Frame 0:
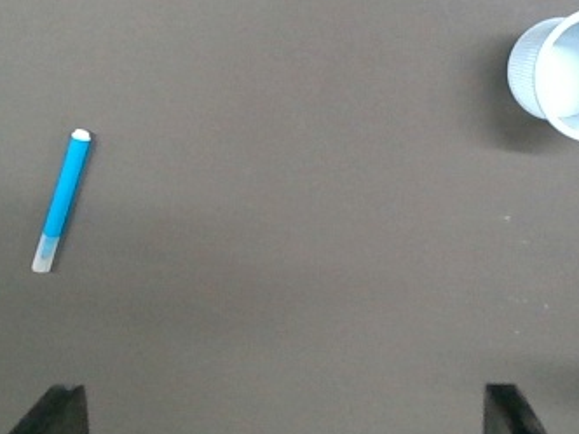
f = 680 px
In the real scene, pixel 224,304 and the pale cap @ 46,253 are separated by 16.3 cm, point to point.
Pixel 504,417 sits 13.2 cm from the camera.
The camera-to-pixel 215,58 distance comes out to 54.9 cm.
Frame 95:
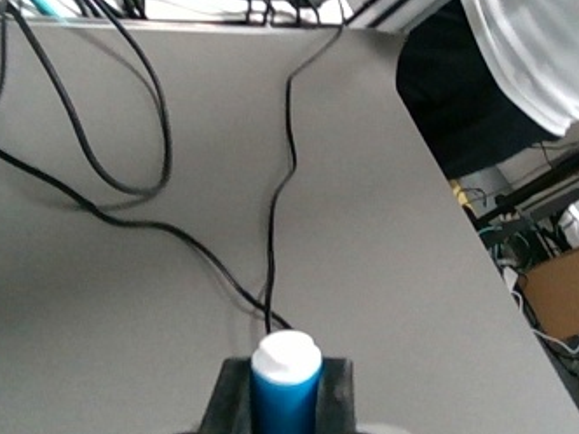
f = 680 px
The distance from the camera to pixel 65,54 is 47.3 cm.
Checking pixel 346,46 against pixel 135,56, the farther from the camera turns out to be pixel 346,46.
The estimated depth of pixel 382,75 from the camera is 79.0 cm.
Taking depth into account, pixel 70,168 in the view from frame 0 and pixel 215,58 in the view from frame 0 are 15.5 cm apart.
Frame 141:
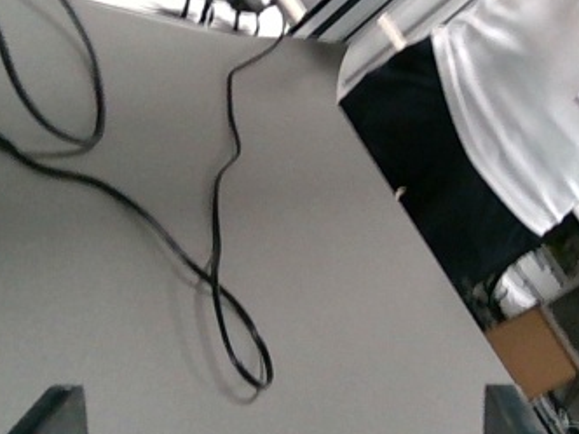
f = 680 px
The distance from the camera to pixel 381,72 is 104.0 cm.
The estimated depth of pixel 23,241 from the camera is 34.7 cm.
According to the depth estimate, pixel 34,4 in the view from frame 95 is 47.7 cm from the camera.
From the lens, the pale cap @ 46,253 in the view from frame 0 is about 60.5 cm away.
